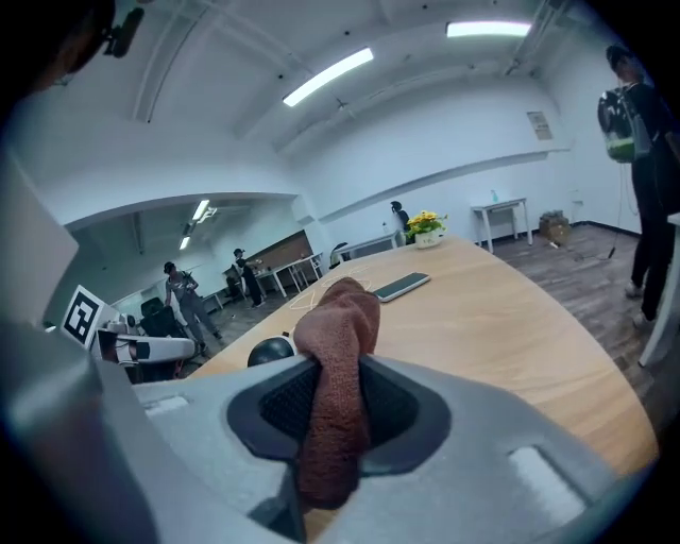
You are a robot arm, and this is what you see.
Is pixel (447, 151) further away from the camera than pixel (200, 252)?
No.
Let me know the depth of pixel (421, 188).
Approximately 8.1 ft.
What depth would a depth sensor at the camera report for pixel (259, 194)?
Approximately 8.0 ft.
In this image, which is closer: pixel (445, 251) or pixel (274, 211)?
Pixel (445, 251).
